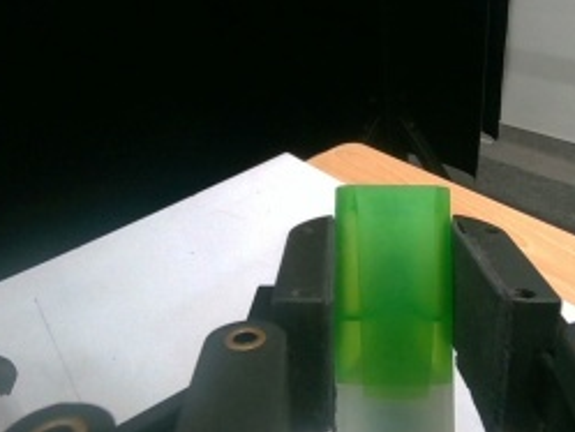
- depth at point (453, 86): 127.3 centimetres
- point (132, 149) z distance from camera: 94.1 centimetres
- camera-to-point (28, 278) distance: 48.2 centimetres
